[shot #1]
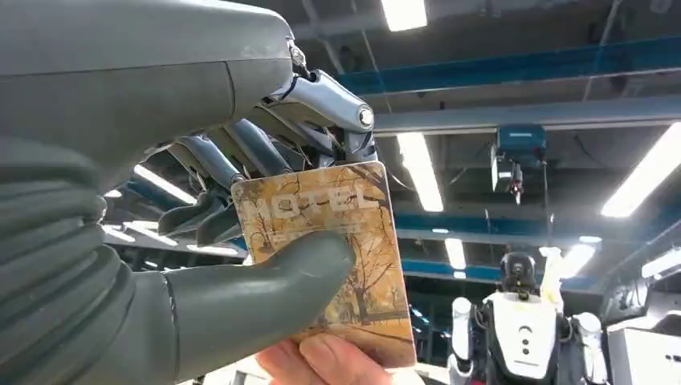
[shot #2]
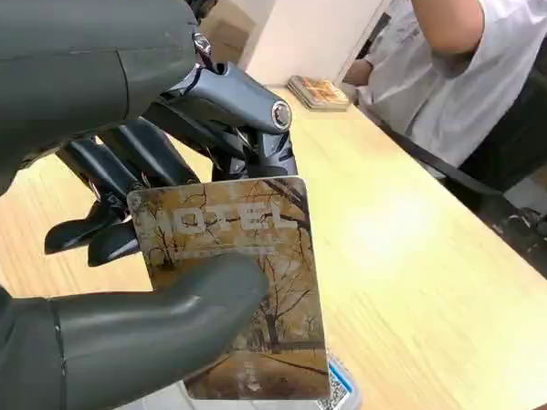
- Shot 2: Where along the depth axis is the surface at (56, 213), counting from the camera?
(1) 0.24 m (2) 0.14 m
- 1
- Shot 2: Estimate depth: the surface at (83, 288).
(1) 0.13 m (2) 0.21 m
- 2
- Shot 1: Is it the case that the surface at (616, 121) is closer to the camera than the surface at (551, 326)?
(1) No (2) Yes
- 1
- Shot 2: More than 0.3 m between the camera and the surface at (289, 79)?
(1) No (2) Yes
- 2
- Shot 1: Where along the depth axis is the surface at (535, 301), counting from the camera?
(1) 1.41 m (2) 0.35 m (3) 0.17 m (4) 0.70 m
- 1
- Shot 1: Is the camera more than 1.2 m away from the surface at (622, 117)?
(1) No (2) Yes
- 2
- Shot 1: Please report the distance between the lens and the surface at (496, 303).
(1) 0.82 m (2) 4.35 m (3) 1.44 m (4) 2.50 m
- 3
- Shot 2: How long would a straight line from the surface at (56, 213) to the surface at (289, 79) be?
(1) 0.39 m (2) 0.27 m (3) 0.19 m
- 1
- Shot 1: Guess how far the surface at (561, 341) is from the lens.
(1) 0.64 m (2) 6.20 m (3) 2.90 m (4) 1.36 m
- 4
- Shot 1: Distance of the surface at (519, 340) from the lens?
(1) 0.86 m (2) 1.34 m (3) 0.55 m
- 2
